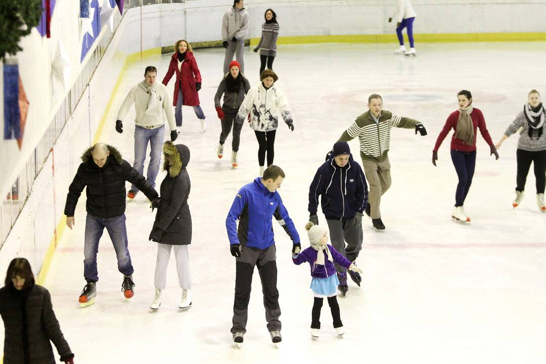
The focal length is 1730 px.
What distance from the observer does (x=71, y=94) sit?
19203 millimetres

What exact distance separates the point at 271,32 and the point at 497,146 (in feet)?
49.5

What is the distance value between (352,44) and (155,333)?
37027mm

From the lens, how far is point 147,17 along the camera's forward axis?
41.9 meters

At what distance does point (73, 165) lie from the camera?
19.2 meters

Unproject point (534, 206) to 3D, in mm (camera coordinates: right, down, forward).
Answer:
(3049, 280, 20203)

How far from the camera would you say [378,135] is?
1747 centimetres

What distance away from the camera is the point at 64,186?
1783cm

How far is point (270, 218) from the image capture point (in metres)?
12.9

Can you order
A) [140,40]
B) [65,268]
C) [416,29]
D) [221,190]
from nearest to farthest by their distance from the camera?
1. [65,268]
2. [221,190]
3. [140,40]
4. [416,29]

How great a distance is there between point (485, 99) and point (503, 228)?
47.0 feet

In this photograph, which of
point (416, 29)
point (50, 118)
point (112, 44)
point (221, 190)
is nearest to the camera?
point (50, 118)

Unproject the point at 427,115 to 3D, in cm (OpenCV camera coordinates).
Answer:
(270, -117, 3016)

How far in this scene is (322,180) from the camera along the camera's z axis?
14430 mm

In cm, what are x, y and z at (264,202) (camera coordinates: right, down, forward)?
(-6, 15, 1269)

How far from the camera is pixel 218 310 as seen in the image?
46.0ft

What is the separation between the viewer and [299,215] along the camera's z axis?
19.5 m

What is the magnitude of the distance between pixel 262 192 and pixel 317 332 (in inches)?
45.7

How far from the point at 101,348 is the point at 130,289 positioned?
6.16 feet

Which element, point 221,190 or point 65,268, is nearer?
point 65,268

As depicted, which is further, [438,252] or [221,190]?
[221,190]

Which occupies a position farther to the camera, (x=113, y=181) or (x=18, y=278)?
(x=113, y=181)

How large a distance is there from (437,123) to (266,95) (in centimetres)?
877
